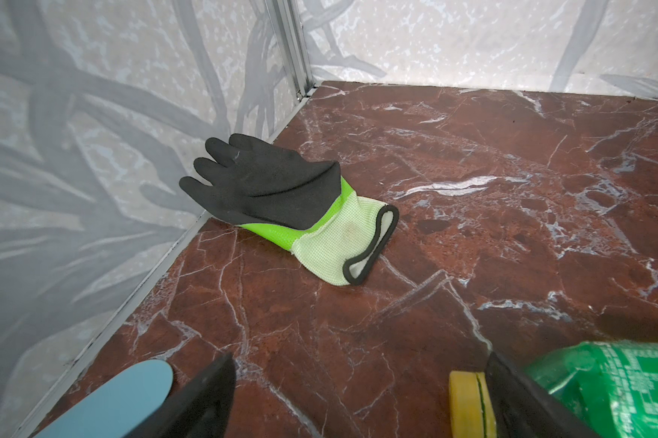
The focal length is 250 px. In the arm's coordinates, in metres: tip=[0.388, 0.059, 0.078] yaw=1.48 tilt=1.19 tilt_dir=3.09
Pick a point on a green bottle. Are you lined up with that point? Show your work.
Green bottle: at (625, 397)
Spot straight below the gripper: (368, 403)
Gap right in the picture ~ 0.112 m
Gap up in the picture ~ -0.006 m (measured in the arm's xy plane; from this camera angle, the point appears above the landing spot)
Picture right, in the arm's axes = (cos(yaw), sin(yaw)) = (cos(1.48), sin(1.48)) = (0.091, 0.996)
Picture up, in the arm's axes = (-sin(yaw), cos(yaw)) = (-0.996, 0.091)
Move = gap right * picture right + gap up * picture up = 0.112 * (0.091, 0.996) + (-0.006) * (-0.996, 0.091) = (0.016, 0.111) m
Goal = tip + move = (0.388, 0.059) + (0.016, 0.111) = (0.404, 0.170) m
Length of the move = sqrt(0.016**2 + 0.111**2) = 0.112 m
Lined up (within 0.02 m)? 0.112 >= 0.02, so no
